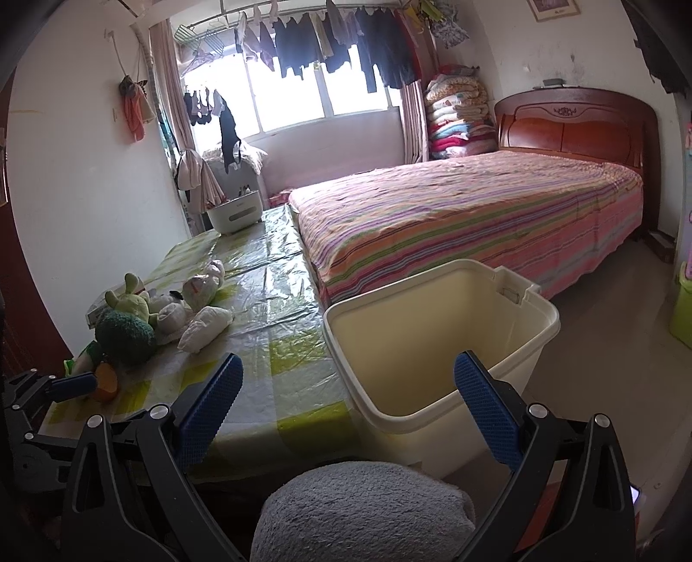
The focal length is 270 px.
Input: between point (412, 175) and point (544, 292) which is further from camera
Output: Point (412, 175)
Input: Give me the difference in range between point (543, 145) and point (200, 289), the first being farther.
Output: 44.3 in
Input: What's the distance from my viewpoint to point (179, 113)?
Output: 54.4 in
Input: dist point (247, 463) to point (543, 145)?
Output: 98.4 in
Input: Tell me the distance between the camera and point (247, 463).
Output: 6.7 in
Input: What's the z-distance of point (146, 255) from the camera?
Output: 40.2 in
Input: distance from point (544, 292) to point (179, 113)?
Output: 94.6 in
